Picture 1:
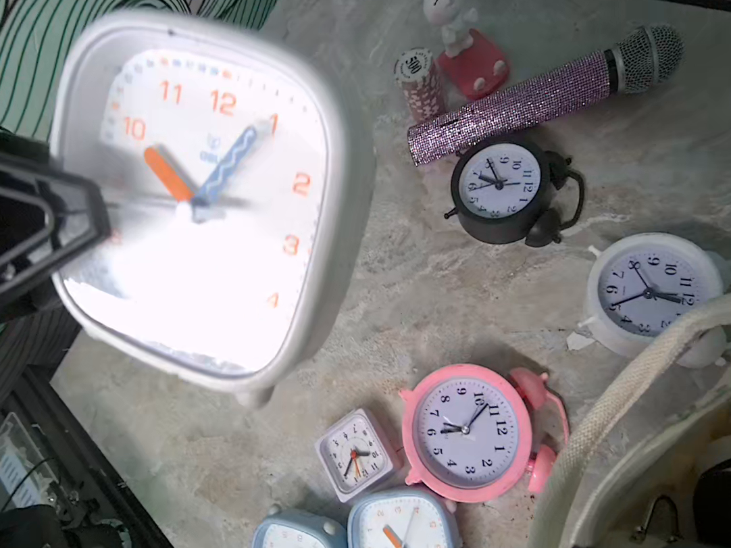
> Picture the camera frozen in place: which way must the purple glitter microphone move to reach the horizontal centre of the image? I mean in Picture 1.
left
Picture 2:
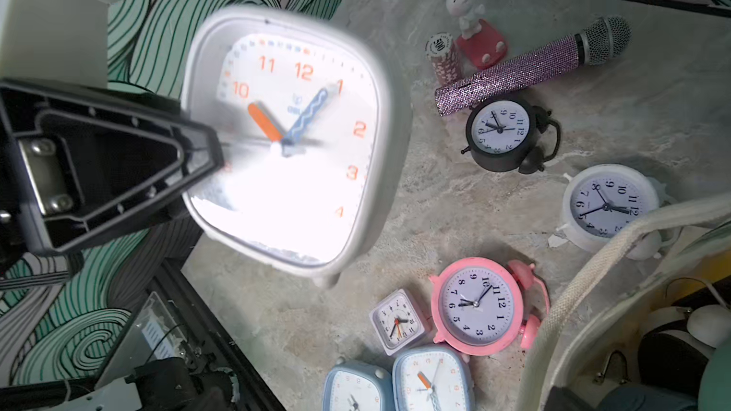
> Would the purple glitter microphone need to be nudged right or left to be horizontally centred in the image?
left
